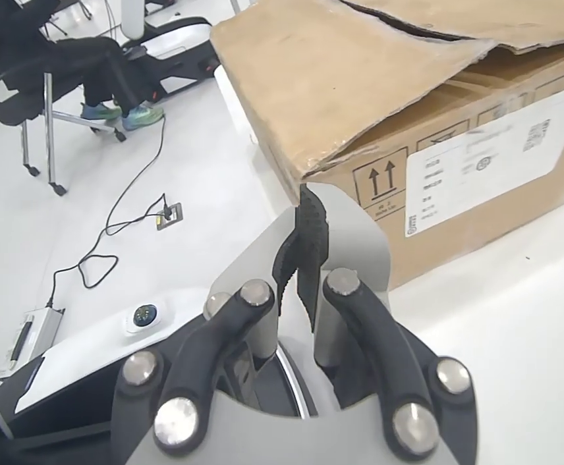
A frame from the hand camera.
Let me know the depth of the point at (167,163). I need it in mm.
The depth is 1663 mm.
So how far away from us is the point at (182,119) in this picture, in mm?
Maybe 1918 mm.
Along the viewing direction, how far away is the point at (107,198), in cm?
It's about 161.5 cm away.
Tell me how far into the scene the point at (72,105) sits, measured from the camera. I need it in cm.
The point at (72,105) sits about 236.4 cm away.
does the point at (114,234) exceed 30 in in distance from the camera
yes
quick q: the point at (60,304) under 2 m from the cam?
yes
